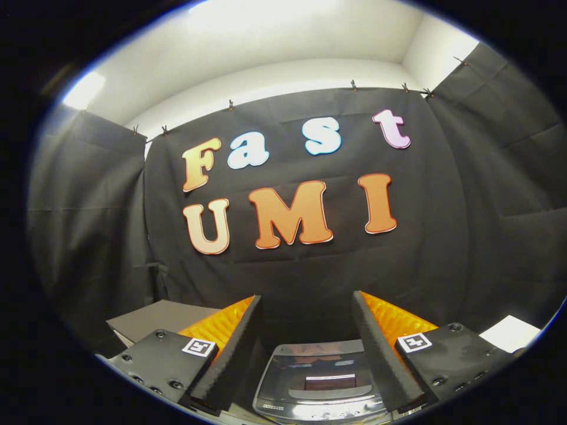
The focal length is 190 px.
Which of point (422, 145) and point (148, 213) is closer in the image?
point (422, 145)

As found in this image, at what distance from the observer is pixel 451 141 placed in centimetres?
72.0

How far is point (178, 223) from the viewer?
1004 millimetres

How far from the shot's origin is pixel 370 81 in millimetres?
952

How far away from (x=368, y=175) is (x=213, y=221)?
0.818 m

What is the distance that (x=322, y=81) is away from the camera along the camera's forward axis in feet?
3.281

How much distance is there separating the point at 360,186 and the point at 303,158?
31.5 centimetres

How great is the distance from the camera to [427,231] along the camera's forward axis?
2.432ft

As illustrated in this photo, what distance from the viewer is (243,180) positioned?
94.2 cm

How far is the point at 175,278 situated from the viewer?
980 millimetres

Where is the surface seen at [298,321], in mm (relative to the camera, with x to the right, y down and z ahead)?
(59, 652, 830)

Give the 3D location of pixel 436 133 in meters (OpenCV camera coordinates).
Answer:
(0.903, -0.571, 0.763)

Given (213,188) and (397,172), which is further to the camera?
(213,188)

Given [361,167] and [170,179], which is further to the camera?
[170,179]

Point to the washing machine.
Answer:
(321, 378)

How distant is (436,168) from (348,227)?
2.105ft

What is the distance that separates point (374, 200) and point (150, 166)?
1.362 metres

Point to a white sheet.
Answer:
[509,334]

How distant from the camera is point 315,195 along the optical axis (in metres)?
0.859
